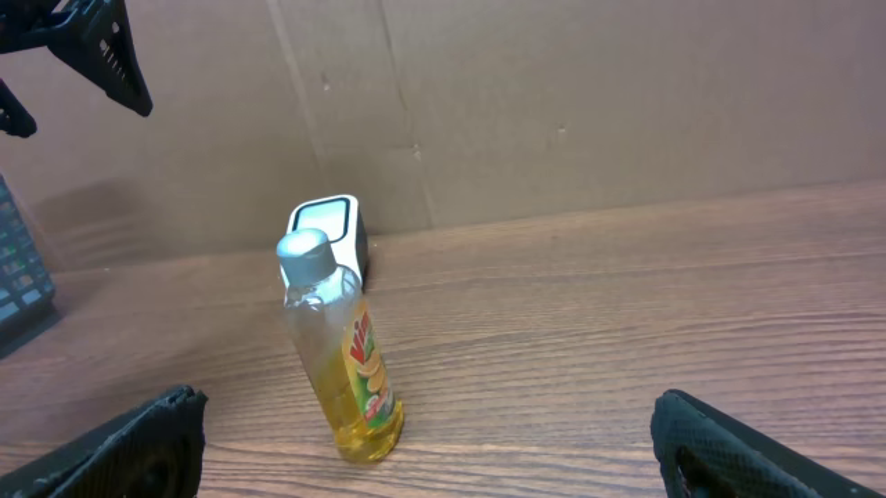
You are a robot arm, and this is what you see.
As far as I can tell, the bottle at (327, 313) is 10 inches from the camera.
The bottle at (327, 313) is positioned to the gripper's left.
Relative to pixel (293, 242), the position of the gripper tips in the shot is lower.
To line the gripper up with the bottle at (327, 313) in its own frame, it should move 3 inches to the left and 3 inches down.
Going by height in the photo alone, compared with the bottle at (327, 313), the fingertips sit lower.
